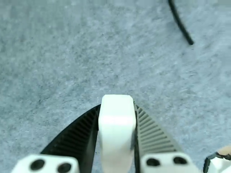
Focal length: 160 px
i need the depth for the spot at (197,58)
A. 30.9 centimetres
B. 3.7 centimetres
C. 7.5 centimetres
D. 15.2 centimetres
D

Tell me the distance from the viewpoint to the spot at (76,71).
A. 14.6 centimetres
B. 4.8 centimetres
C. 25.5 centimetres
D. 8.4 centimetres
A

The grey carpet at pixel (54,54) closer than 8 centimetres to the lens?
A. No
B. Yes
A

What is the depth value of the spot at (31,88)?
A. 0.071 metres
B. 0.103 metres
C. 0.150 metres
C

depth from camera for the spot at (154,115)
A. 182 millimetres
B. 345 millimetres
A

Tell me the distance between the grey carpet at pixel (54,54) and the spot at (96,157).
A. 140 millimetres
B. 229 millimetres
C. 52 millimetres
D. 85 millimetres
A

